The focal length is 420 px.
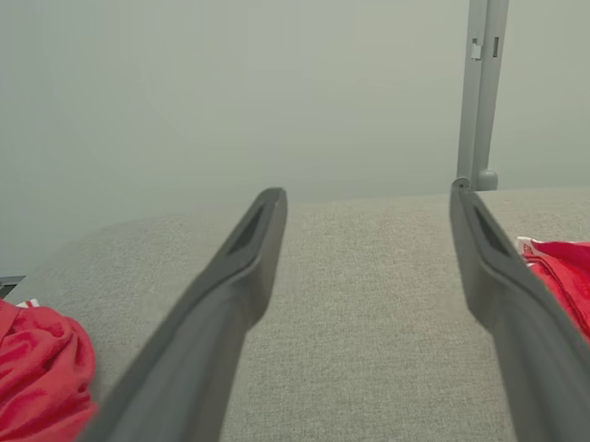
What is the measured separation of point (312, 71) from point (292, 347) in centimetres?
51.6

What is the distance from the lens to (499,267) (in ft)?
0.251

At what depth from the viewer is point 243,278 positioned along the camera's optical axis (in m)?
0.079

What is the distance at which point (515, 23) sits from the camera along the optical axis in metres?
0.628

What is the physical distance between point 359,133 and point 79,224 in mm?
566

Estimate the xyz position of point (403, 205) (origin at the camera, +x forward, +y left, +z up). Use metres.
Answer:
(0.462, -0.125, 0.018)

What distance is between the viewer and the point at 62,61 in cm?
70.0

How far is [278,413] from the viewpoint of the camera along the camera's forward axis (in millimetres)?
261

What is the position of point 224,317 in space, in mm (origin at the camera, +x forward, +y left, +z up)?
(75, 12, -16)

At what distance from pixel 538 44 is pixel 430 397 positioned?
66.3cm

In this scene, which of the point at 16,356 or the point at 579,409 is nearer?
the point at 579,409

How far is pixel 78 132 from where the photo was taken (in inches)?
30.07

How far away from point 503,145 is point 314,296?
59.6 centimetres

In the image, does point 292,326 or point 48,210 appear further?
point 48,210

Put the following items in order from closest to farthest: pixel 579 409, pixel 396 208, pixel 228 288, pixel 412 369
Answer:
1. pixel 579 409
2. pixel 228 288
3. pixel 412 369
4. pixel 396 208

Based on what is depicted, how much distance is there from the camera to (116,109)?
738 millimetres

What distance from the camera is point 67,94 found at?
72.9cm

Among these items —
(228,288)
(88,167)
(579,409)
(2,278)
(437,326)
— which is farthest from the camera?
(2,278)

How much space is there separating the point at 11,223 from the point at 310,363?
805 mm

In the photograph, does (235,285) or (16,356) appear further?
(16,356)

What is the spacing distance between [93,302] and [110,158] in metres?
0.472

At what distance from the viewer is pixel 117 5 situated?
2.132 ft

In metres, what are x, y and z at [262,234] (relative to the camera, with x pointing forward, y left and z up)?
(0.089, 0.006, -0.003)
